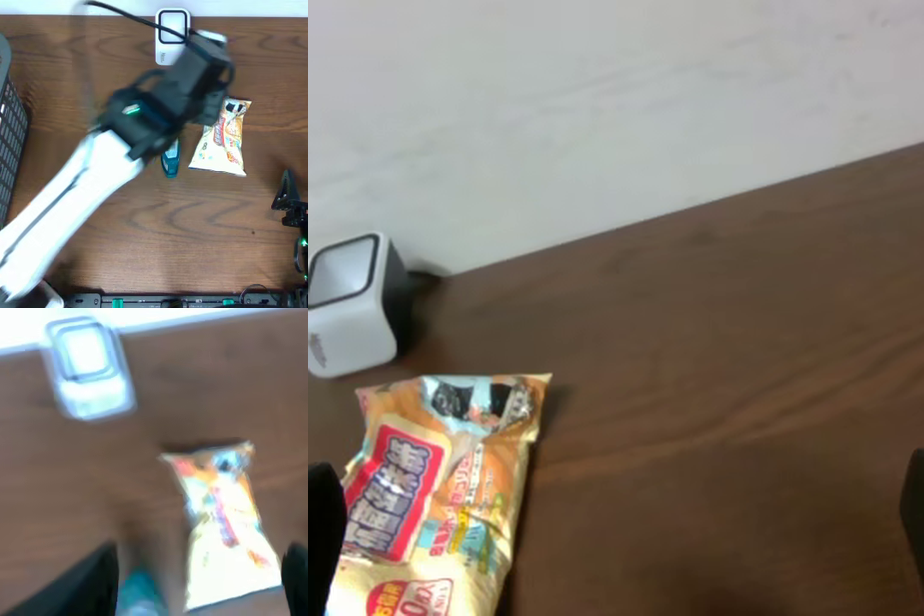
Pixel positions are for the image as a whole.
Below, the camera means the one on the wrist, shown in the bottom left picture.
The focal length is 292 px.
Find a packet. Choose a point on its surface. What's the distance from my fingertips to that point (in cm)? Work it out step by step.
Where the fingertips would meet: at (195, 558), depth ≈ 9.5 cm
Packet: at (219, 522), depth ≈ 37.8 cm
Forward = object depth - fingertip depth = 37.8 - 9.5 = 28.3 cm
Right of the fingertips ≈ 2.8 cm
Down from the fingertips ≈ 5.3 cm
Distance = sqrt(forward^2 + right^2 + down^2) = sqrt(28.3^2 + 2.8^2 + 5.3^2) = 28.9 cm
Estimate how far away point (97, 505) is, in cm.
40.4
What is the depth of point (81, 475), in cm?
41.5
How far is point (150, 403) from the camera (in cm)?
47.0
